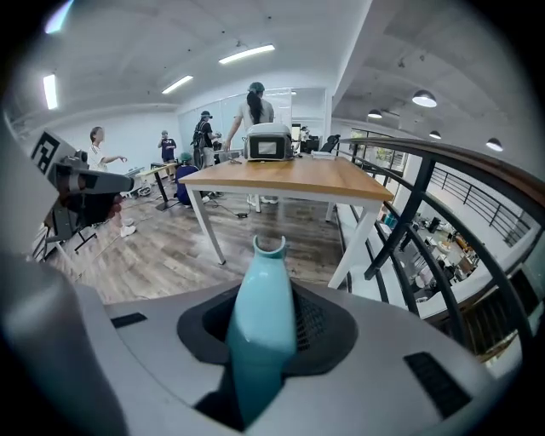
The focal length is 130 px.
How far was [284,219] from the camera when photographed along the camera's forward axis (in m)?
1.590

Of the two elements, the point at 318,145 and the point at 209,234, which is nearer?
the point at 209,234

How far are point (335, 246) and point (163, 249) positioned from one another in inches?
72.47

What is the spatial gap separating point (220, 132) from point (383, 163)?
6906 millimetres

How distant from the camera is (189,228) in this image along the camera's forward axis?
146.9 cm

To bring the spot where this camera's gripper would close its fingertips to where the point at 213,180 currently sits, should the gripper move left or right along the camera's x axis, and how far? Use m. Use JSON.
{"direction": "left", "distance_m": 0.266}

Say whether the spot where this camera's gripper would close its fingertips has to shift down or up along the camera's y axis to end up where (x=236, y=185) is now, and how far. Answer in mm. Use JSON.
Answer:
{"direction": "up", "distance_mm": 188}

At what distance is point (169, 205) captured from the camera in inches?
81.08

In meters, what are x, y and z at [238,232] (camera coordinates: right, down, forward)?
(-0.367, 0.176, 1.407)

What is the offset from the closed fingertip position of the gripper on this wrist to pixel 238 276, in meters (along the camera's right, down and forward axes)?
(-0.252, 0.421, 0.839)

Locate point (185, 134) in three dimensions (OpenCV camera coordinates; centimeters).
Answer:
(-344.7, -324.8, 405.7)

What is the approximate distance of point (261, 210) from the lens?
5.863 ft

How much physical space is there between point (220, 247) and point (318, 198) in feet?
3.529

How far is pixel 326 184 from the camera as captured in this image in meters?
0.433

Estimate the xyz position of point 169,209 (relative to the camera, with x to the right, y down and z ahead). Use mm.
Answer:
(-1819, -114, 1929)

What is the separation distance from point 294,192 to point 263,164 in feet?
1.239

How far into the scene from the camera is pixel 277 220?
5.203ft

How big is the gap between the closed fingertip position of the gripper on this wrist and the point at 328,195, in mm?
426

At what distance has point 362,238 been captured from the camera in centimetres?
50.3

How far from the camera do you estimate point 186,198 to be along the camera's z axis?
1940 mm

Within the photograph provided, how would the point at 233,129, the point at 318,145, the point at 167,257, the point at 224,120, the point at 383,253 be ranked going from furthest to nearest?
the point at 318,145
the point at 224,120
the point at 233,129
the point at 167,257
the point at 383,253

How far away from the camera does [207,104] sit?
3.216 m

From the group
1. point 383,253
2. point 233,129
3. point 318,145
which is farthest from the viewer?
point 318,145

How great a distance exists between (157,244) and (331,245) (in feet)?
6.392

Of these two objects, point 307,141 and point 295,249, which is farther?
point 307,141

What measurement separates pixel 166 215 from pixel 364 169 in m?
7.508

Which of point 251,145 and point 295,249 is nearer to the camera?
point 251,145
